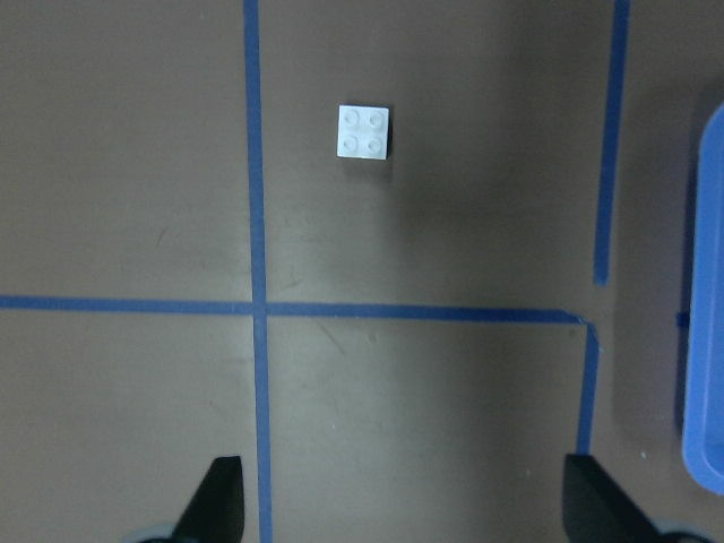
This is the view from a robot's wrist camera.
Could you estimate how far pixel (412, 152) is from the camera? 29.7cm
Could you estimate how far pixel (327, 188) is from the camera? 30.1cm
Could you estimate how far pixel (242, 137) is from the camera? 30.2cm
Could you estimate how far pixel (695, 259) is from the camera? 29.9cm
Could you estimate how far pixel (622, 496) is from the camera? 12.1cm
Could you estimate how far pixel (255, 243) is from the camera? 30.9cm
